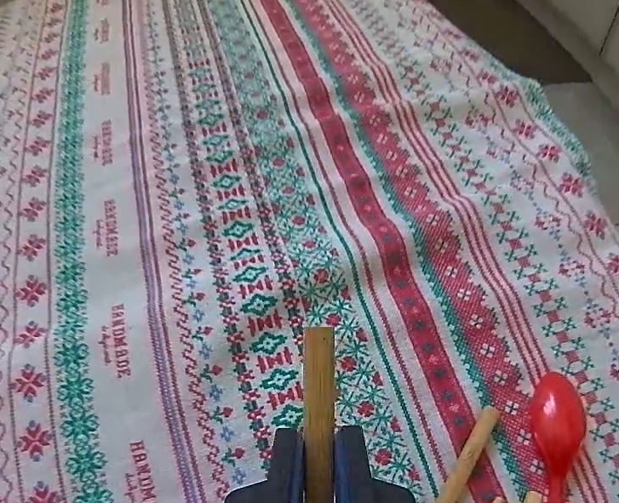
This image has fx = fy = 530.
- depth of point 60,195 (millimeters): 286
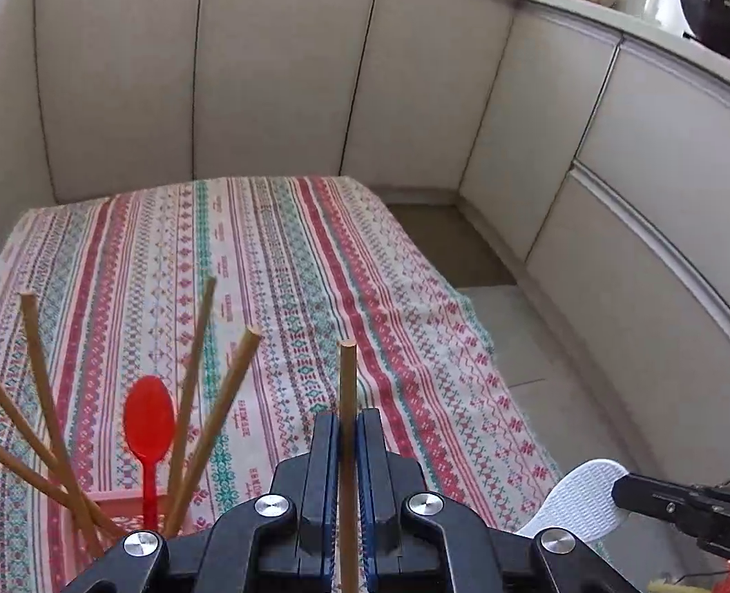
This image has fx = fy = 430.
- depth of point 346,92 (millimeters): 992
